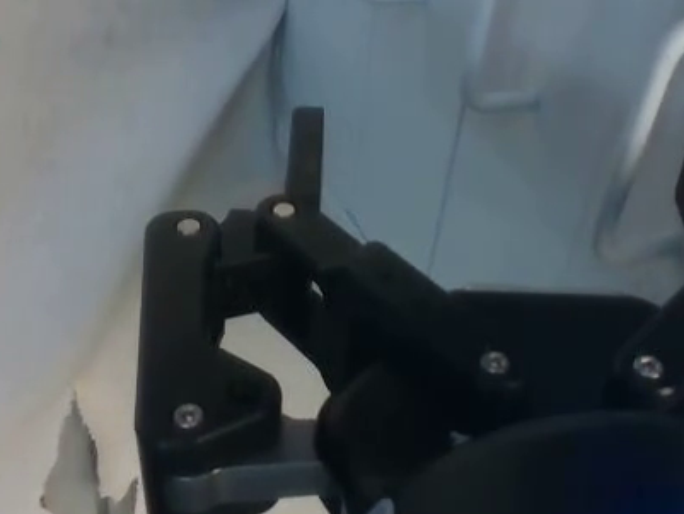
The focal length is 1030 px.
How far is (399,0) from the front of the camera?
15.05 inches

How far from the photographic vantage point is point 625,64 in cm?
28.2

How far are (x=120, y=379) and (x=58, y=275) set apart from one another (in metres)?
0.094

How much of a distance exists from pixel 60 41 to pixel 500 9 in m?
0.248

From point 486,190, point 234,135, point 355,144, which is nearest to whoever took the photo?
point 486,190

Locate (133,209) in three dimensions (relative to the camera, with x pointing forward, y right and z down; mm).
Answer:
(540, -107, -25)

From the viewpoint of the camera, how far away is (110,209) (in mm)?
539

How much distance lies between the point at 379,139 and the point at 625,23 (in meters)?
0.172

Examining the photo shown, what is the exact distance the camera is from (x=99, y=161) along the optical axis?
1.717 feet

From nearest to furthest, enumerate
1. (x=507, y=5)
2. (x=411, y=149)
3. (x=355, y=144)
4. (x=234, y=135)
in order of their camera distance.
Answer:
(x=507, y=5) → (x=411, y=149) → (x=355, y=144) → (x=234, y=135)

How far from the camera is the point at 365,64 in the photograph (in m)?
0.438

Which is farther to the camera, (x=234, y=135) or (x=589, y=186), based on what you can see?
(x=234, y=135)

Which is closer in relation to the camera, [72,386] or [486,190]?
[486,190]

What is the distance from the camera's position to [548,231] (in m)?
0.332

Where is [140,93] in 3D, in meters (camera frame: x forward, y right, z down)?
(0.509, -0.098, -0.079)

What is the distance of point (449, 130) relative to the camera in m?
0.381

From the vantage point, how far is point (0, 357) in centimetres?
57.5

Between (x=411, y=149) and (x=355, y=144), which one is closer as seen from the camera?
(x=411, y=149)

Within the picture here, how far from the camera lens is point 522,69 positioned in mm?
322

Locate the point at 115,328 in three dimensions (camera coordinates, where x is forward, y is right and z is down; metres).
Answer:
(0.597, -0.130, 0.041)

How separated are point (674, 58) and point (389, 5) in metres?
0.192
